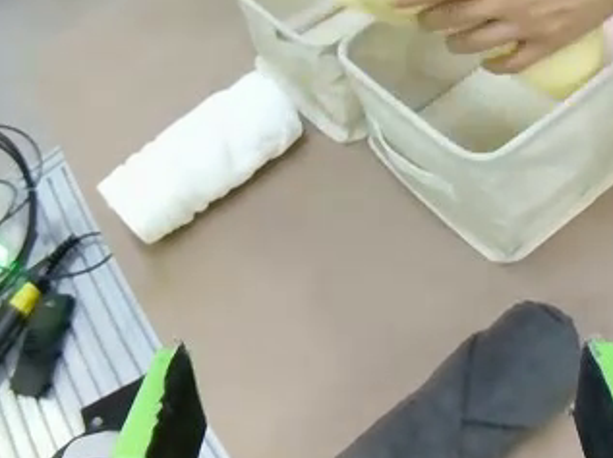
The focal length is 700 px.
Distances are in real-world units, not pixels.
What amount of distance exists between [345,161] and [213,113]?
144 millimetres

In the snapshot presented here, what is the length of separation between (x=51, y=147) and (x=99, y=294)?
165.8cm

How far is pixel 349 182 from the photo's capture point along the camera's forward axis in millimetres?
703

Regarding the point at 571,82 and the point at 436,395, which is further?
the point at 571,82

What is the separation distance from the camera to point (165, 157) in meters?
0.699

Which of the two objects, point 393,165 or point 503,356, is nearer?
point 503,356

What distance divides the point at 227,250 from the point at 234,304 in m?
0.065

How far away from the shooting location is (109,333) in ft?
2.915

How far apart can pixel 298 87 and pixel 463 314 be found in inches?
12.54

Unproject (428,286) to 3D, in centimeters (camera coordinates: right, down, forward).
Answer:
(10.5, 5.1, 60.5)

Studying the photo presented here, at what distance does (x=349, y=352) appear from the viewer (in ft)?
1.958

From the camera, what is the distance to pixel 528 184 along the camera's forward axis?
0.522 m

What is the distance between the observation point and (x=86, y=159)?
34.15 inches

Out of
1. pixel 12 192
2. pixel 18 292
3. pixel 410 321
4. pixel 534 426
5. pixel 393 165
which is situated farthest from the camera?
pixel 12 192

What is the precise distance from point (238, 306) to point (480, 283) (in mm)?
227

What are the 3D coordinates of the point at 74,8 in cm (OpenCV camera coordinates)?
(-108.3, -97.4, 299.3)

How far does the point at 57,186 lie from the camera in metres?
1.097

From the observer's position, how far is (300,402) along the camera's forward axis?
1.922 ft

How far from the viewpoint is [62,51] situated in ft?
3.449

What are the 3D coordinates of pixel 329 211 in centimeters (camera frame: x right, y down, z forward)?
(2.2, -1.7, 69.0)

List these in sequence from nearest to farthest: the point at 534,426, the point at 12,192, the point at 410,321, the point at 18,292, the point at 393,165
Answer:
the point at 534,426, the point at 410,321, the point at 393,165, the point at 18,292, the point at 12,192

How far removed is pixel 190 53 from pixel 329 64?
33.6 centimetres

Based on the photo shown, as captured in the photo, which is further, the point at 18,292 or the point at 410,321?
the point at 18,292
